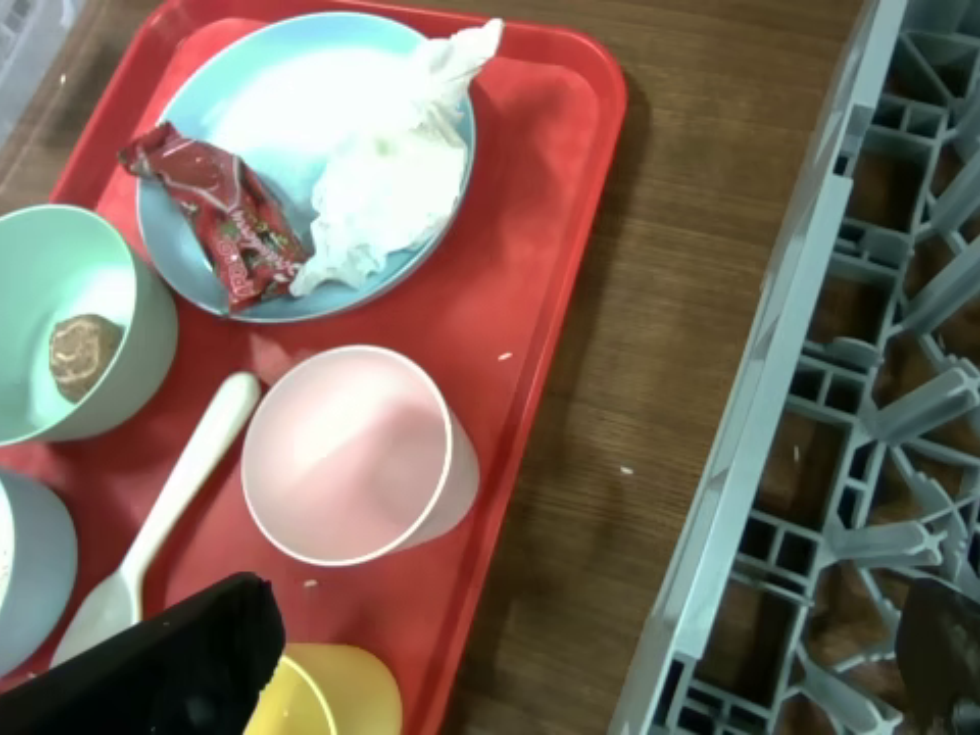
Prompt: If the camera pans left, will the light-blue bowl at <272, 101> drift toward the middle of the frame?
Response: Yes

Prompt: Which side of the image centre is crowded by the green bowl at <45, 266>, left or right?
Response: Left

